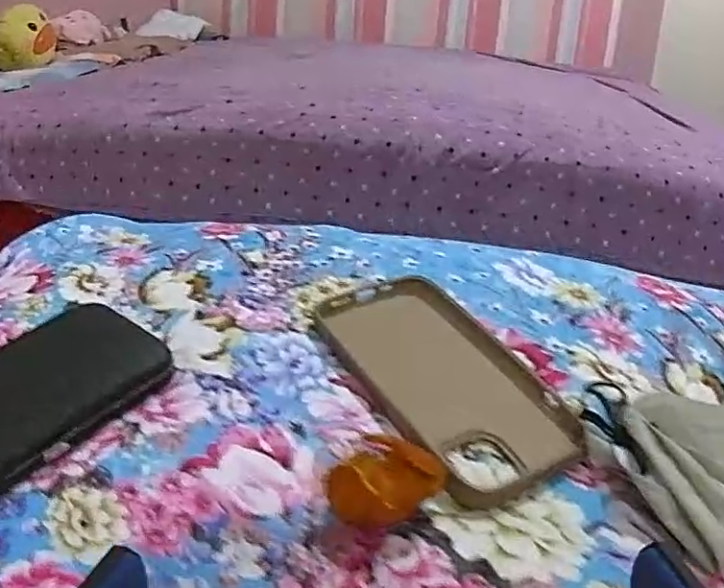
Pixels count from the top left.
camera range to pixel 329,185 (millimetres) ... 927
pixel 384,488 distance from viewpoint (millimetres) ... 200
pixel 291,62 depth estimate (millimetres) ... 1520
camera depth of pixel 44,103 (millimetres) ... 1080
